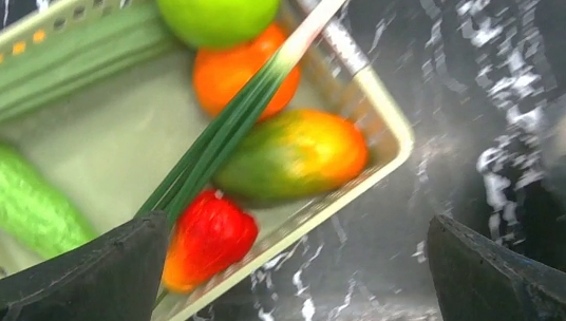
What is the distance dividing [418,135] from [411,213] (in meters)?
0.065

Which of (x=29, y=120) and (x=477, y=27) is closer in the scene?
(x=29, y=120)

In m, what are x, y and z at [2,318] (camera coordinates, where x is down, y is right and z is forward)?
(0.024, -0.043, 0.071)

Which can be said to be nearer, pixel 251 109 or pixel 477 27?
pixel 251 109

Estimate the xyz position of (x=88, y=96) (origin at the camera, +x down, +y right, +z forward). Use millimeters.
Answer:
(-50, -152, 364)

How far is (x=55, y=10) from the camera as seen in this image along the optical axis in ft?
0.952

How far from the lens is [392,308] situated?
14.08 inches

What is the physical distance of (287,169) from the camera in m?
0.312

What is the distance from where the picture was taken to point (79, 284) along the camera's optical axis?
94 millimetres

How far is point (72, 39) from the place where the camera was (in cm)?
30.1

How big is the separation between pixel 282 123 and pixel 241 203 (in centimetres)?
6.9

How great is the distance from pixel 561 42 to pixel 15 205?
45.4 centimetres

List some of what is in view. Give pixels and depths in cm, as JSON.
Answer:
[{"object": "green cucumber", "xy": [21, 199], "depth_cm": 31.4}, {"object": "basket", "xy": [391, 130], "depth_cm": 29.5}, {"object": "leek", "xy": [232, 124], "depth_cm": 29.5}]

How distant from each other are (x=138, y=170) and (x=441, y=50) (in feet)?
0.887

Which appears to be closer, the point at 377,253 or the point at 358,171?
the point at 358,171

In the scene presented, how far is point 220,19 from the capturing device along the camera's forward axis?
276mm

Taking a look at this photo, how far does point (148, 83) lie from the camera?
14.49 inches

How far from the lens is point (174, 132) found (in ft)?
1.199
